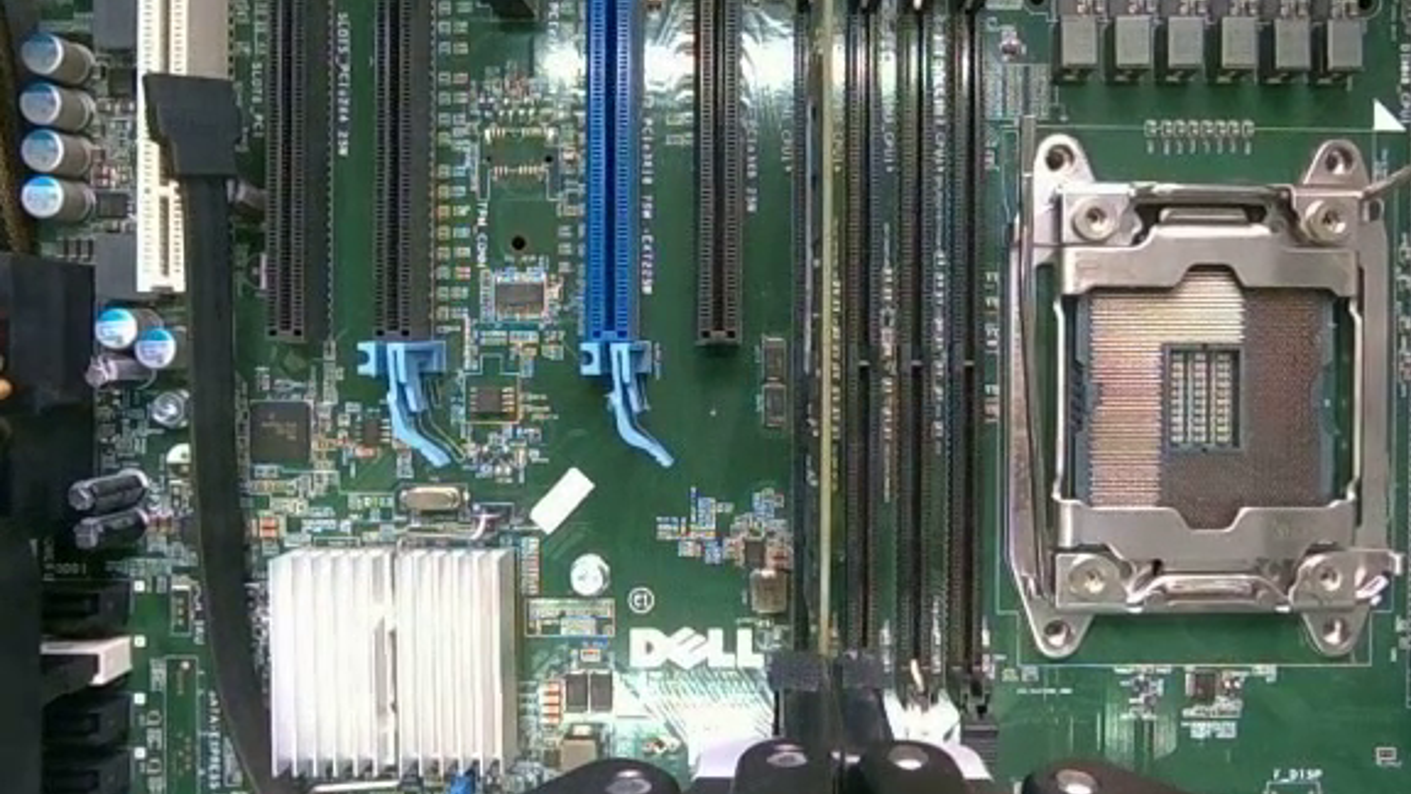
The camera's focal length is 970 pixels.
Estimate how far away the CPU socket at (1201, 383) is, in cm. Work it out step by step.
True size: about 8.3 cm
Edges: (1201, 187), (1201, 611)
Size in the image = 611 - 187 = 424 px
Distance from the camera = focal length * true size / size in the image = 970 * 8.3 / 424 = 19.0 cm
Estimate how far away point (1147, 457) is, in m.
0.19
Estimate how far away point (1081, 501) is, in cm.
18.7
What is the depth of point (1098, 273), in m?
0.19
